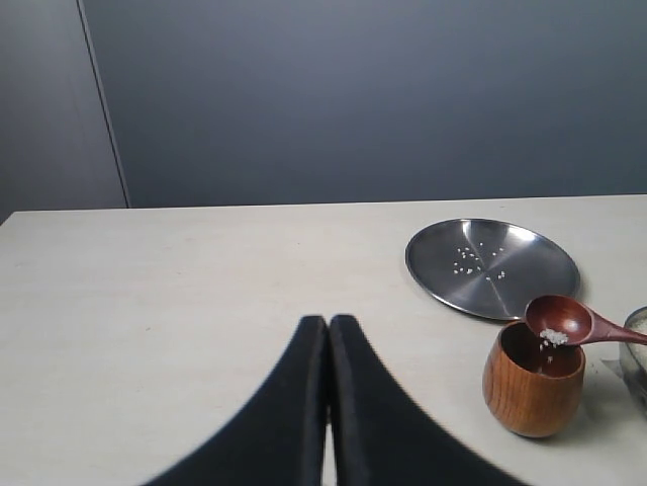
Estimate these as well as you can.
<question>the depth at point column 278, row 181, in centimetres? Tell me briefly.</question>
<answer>Measured from the camera, point column 278, row 181 is 106.0 centimetres away.</answer>
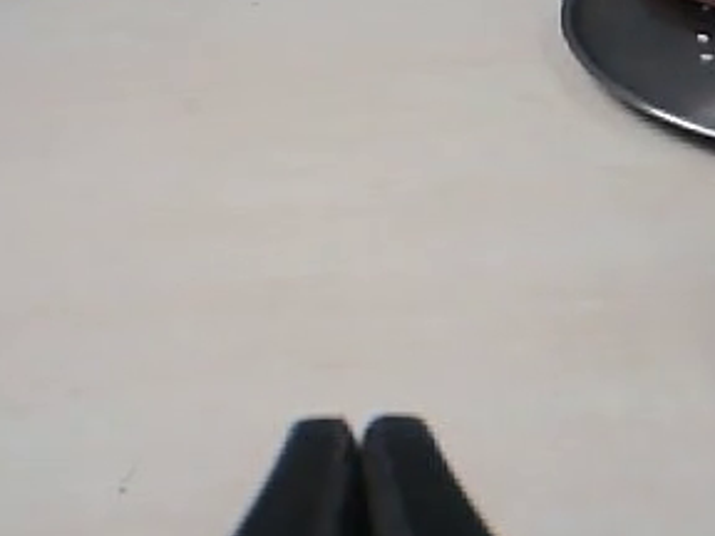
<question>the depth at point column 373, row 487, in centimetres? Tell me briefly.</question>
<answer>Measured from the camera, point column 373, row 487 is 10.1 centimetres away.</answer>
